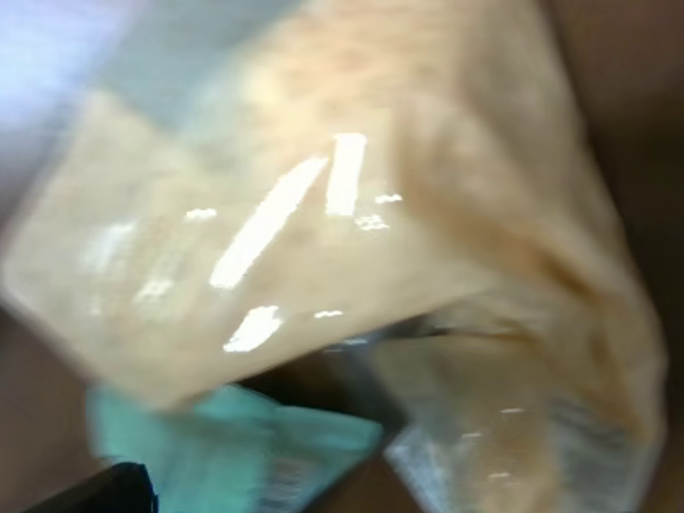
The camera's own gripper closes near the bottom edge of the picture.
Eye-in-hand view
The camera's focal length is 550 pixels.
1. Can you tell me the distance from the gripper's fingers to the teal packet (mm)? A rough figure will do. Tell me briefly.
Around 66 millimetres, I'd say.
